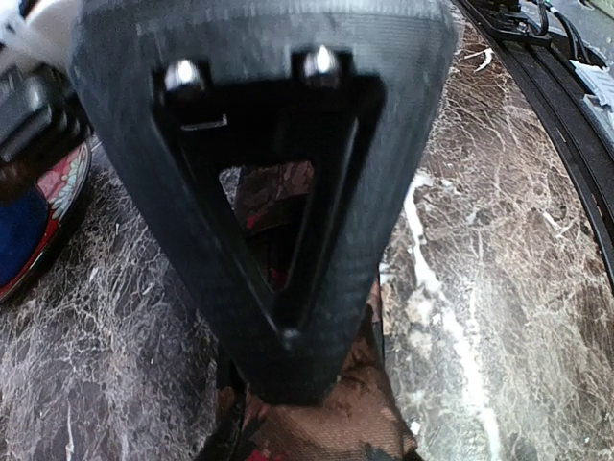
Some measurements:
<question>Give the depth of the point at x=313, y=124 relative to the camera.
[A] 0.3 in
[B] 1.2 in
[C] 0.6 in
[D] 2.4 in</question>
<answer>D</answer>
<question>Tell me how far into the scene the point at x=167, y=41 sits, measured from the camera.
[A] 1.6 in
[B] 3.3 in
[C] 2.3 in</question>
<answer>A</answer>
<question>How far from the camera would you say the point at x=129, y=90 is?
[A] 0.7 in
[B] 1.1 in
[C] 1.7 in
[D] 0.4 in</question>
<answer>C</answer>
